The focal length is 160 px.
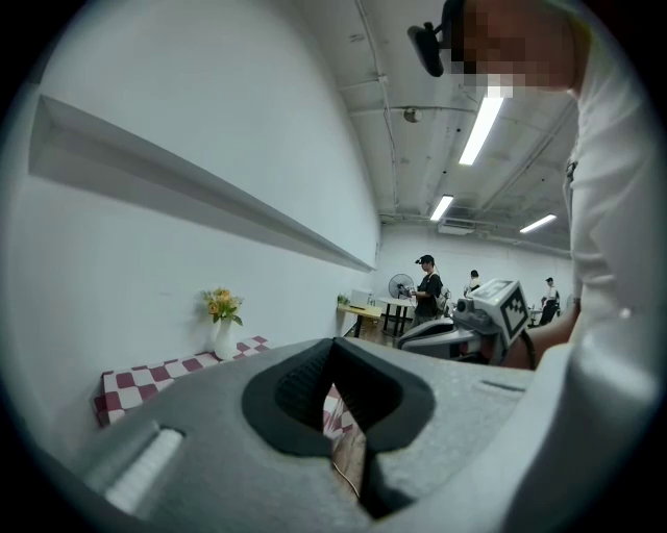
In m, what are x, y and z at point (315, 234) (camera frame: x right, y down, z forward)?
(-0.144, -0.234, 1.167)

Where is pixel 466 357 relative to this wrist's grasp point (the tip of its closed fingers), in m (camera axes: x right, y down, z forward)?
(0.176, 0.075, 0.052)

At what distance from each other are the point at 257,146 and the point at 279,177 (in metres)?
0.187

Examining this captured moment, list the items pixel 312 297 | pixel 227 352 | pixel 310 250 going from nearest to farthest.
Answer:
pixel 227 352, pixel 310 250, pixel 312 297

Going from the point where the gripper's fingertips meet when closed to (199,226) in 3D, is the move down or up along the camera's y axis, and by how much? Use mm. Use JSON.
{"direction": "up", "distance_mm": 214}

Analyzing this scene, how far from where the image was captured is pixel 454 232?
403.2 cm

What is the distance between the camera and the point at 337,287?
6.960 ft

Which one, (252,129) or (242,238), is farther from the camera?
(242,238)

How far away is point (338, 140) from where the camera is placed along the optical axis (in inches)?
49.81

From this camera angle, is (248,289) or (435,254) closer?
(248,289)

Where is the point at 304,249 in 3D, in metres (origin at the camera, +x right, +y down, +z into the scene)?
(-0.245, -0.136, 1.287)

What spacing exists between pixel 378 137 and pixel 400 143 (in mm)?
445

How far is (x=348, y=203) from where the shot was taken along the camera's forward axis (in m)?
1.730

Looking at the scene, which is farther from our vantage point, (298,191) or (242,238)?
(298,191)

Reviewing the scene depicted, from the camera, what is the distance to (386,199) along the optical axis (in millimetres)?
3570

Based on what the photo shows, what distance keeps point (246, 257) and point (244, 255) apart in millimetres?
18

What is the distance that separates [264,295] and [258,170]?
0.694m

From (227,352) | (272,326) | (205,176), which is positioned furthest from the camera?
(272,326)

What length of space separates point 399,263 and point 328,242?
388.9cm

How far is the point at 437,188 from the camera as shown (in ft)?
10.010

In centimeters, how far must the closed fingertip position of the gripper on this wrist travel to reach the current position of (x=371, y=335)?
336.7

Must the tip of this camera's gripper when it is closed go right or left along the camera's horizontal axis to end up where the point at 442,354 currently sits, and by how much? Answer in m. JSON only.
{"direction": "right", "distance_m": 0.126}

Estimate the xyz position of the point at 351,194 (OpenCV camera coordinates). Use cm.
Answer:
(21.1, -86.8, 180.2)

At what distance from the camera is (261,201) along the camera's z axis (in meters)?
0.634

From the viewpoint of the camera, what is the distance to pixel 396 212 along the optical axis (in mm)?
4340

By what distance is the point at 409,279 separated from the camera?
439.4cm

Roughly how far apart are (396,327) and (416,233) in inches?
119.43
